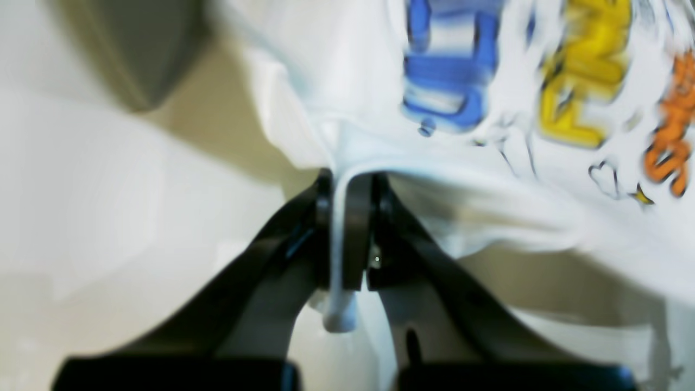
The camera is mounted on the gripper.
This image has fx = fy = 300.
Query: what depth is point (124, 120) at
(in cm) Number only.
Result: 24.1
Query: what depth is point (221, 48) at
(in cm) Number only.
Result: 28.8
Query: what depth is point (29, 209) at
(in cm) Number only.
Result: 20.3
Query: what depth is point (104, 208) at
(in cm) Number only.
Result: 21.8
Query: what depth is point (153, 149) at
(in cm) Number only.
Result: 24.2
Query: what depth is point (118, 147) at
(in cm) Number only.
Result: 23.4
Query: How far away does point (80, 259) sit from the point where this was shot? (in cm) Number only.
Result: 20.4
